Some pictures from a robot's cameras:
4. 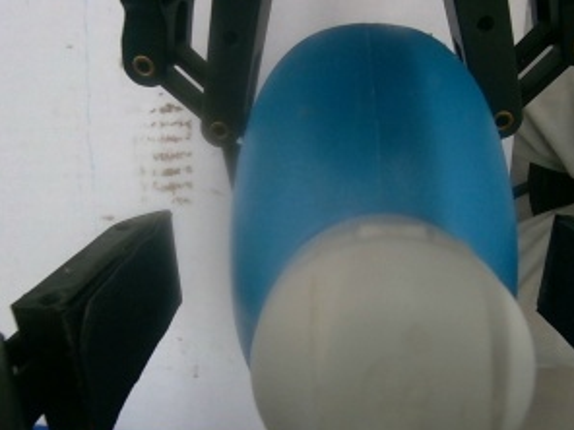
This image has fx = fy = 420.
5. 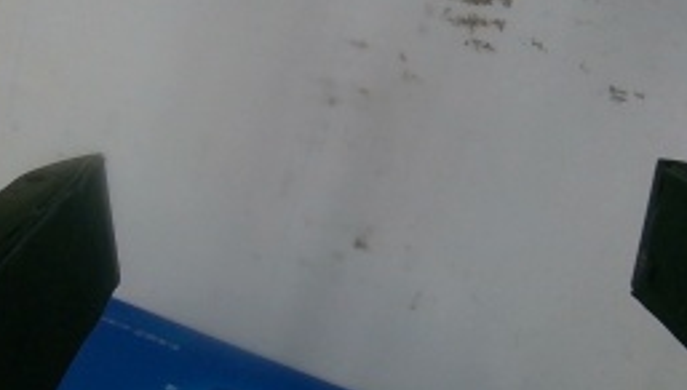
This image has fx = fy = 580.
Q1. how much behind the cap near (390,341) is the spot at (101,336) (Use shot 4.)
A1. ~1.8 inches

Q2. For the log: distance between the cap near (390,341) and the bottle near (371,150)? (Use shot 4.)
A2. ~1.0 inches

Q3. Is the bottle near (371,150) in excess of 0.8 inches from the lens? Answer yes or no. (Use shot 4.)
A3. yes

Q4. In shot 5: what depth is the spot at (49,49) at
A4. ~12.4 inches

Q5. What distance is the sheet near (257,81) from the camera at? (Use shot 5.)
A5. ~11.8 inches

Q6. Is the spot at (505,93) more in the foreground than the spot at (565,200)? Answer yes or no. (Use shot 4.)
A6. yes

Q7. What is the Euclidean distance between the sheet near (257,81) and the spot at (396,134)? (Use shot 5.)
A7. ~3.1 inches

